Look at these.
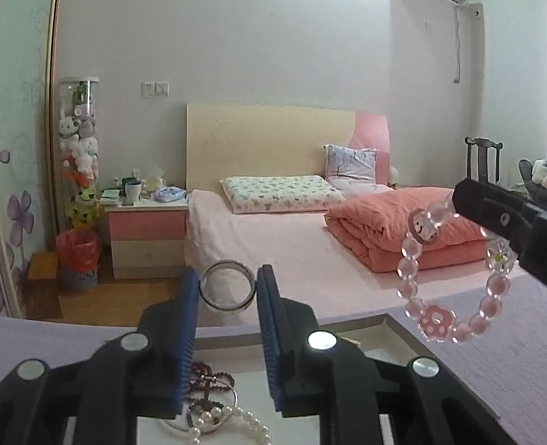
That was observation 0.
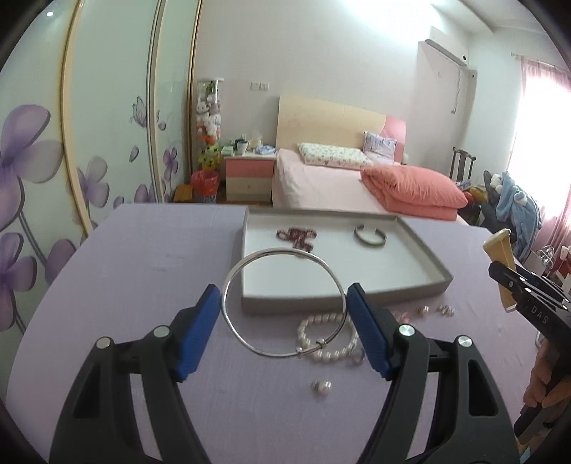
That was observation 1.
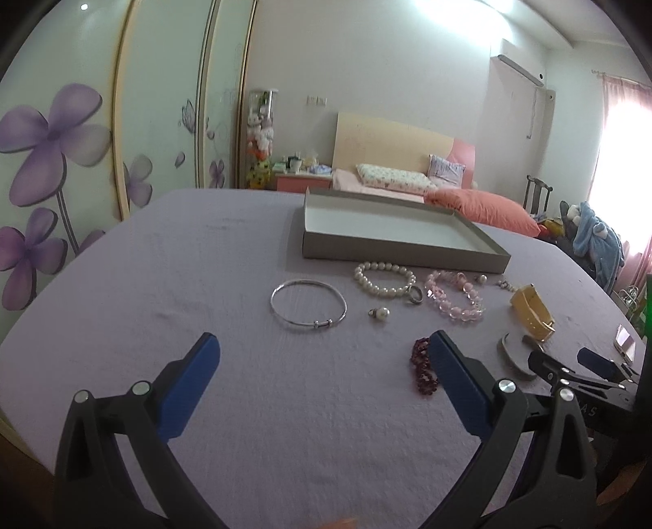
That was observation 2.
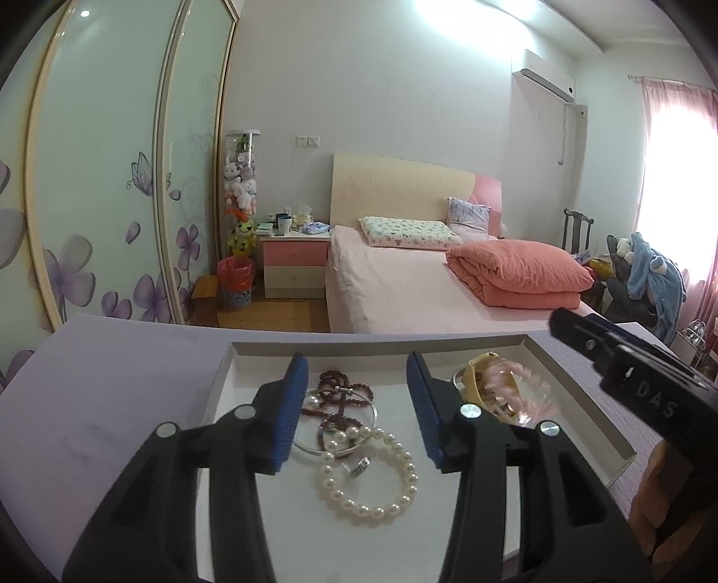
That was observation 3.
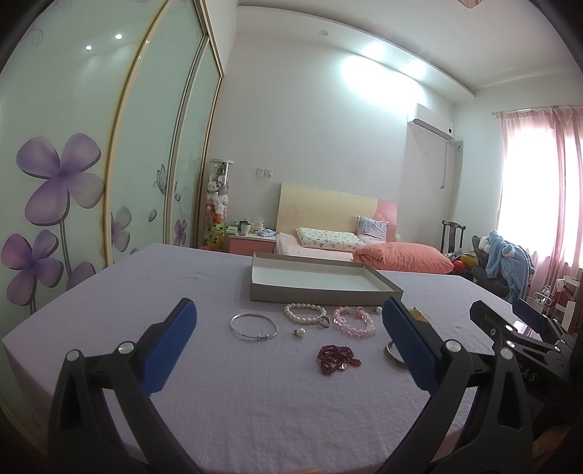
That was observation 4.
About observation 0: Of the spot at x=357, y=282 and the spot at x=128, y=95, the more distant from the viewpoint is the spot at x=128, y=95.
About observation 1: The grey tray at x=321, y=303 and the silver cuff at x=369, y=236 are 0.23 m apart.
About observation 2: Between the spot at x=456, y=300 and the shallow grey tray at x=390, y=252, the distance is 0.10 m.
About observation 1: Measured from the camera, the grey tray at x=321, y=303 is 0.24 m away.
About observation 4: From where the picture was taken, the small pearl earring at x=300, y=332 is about 0.31 m away.
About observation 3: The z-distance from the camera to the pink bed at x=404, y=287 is 1.22 m.
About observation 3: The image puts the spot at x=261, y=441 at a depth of 0.07 m.
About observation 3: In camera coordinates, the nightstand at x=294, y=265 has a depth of 1.82 m.
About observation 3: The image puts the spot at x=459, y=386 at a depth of 0.24 m.
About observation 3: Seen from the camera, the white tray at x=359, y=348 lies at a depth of 0.26 m.
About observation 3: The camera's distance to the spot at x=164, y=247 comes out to 1.12 m.
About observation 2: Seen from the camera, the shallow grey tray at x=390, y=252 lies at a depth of 0.30 m.
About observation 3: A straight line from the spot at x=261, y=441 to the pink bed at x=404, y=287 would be 1.17 m long.
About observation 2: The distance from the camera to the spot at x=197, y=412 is 0.13 m.
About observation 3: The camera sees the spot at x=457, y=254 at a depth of 1.44 m.
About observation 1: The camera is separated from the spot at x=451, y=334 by 0.22 m.
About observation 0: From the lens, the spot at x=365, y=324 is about 0.39 m away.
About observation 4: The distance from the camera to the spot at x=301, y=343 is 0.29 m.
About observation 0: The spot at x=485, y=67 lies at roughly 2.55 m from the camera.
